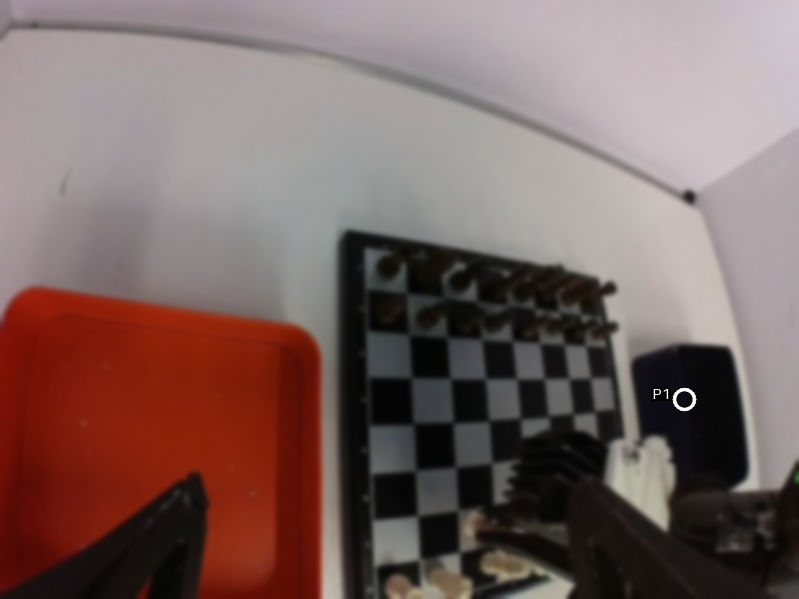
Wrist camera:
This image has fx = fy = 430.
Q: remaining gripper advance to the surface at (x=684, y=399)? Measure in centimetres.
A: Roughly 21.2 centimeters ahead of the tips.
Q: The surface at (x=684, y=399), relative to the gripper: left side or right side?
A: It's right for the surface at (x=684, y=399).
